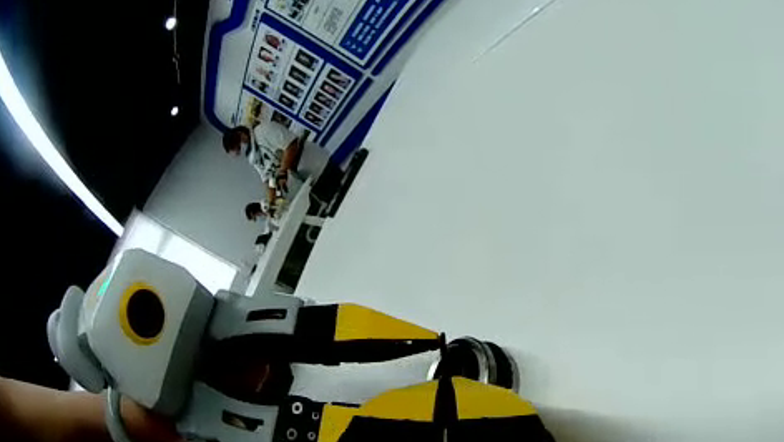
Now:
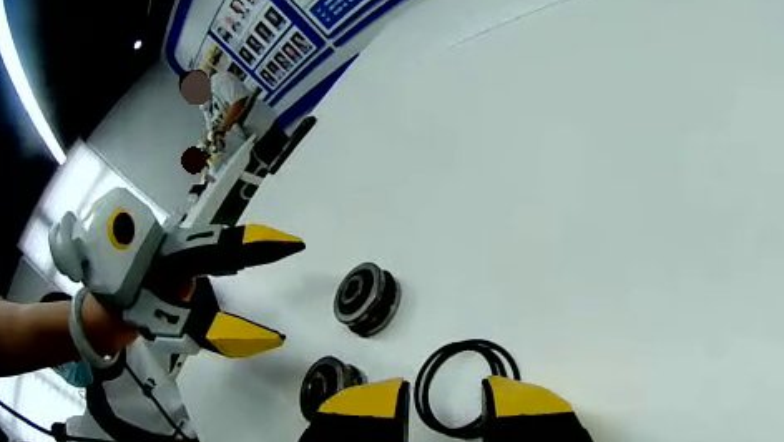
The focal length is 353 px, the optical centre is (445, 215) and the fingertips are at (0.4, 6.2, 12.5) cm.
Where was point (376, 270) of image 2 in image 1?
[474, 347]
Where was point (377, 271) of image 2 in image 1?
[477, 349]
